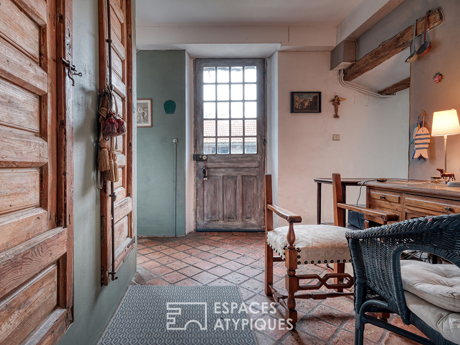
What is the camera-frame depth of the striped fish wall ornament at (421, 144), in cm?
237.1
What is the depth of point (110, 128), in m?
1.48
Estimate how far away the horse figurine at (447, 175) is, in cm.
196.5
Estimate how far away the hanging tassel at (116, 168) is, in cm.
157.3
